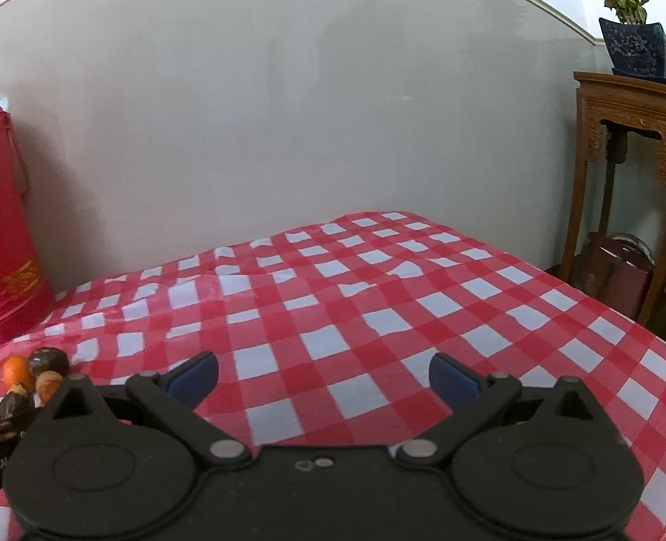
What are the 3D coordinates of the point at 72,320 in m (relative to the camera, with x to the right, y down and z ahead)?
(-0.306, 0.057, 0.291)

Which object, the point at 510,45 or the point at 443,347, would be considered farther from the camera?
the point at 510,45

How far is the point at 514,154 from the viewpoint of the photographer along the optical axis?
0.662 meters

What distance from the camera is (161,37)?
334mm

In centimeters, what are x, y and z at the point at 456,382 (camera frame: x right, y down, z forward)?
(4.4, 3.9, 10.5)

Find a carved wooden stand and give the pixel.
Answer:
(627,126)

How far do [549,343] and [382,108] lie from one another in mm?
451

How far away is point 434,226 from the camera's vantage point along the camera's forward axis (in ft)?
1.592

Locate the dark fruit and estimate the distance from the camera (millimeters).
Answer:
(48,361), 192 millimeters

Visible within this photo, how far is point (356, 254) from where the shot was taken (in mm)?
410

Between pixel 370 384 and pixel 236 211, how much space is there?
359 millimetres

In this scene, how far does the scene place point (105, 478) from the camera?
0.125ft

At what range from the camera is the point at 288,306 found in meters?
0.308

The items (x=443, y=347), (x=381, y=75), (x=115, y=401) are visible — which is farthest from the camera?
(x=381, y=75)

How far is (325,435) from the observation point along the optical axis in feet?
0.577

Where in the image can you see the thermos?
(5,222)

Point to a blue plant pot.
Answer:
(636, 51)

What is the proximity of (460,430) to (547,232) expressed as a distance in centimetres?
98.2

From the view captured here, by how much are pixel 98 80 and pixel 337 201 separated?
0.439 meters

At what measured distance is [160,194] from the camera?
42.3 centimetres

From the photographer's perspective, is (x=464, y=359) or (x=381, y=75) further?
(x=381, y=75)
